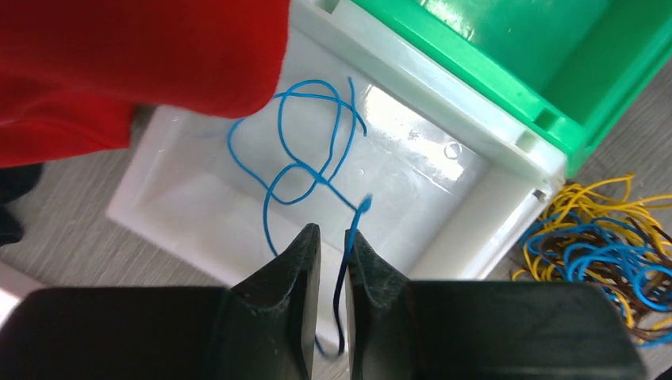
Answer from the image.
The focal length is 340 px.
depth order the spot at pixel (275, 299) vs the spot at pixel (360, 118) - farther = the spot at pixel (360, 118)
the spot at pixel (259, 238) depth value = 20.5cm
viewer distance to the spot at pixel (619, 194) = 21.4cm
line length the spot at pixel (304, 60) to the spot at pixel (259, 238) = 10.7cm
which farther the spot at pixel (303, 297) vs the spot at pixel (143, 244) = the spot at pixel (143, 244)
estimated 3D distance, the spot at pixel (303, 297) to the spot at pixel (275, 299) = 1.2cm
